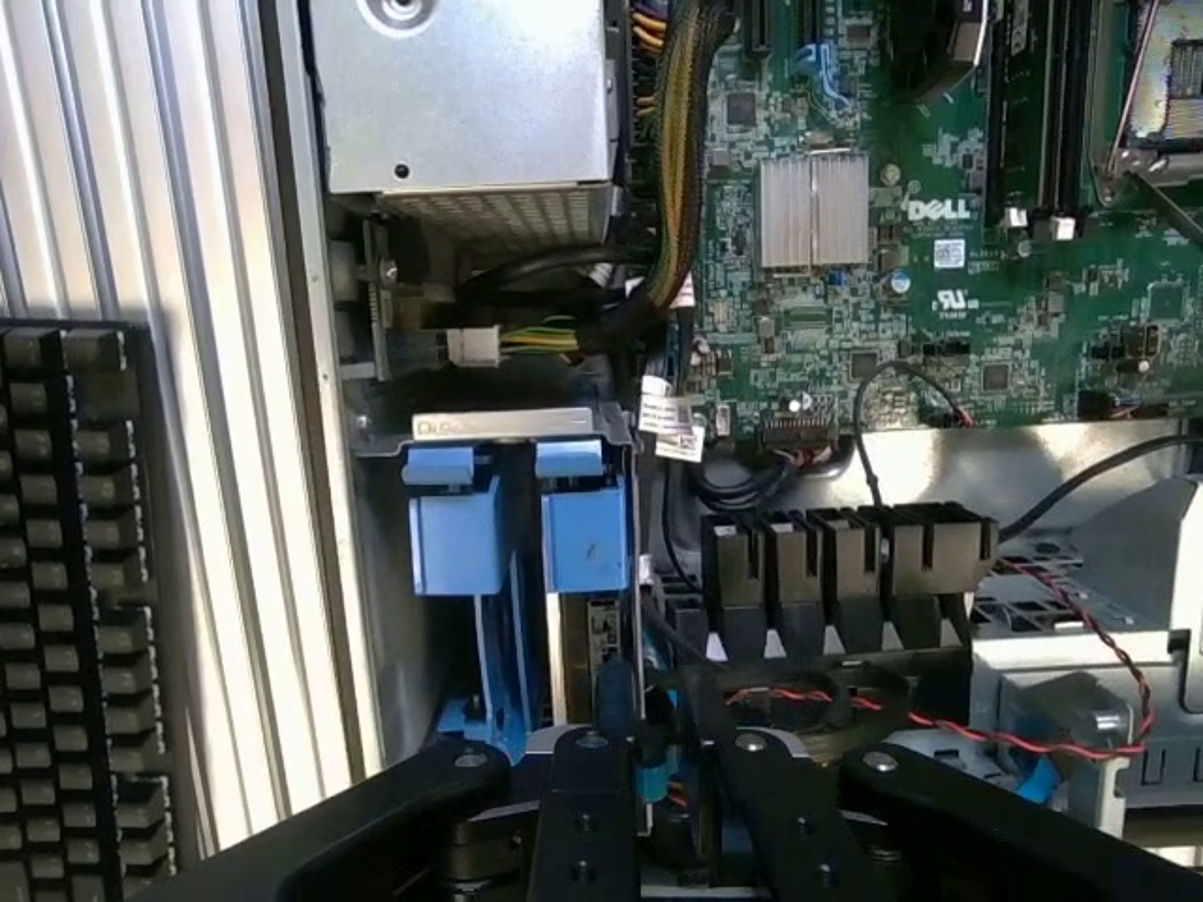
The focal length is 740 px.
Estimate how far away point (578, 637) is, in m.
0.201
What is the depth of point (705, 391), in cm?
32.3
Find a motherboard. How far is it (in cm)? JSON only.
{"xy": [874, 235], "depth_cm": 31.1}
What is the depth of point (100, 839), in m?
0.343
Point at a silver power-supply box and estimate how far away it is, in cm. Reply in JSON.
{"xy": [470, 111], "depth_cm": 16.1}
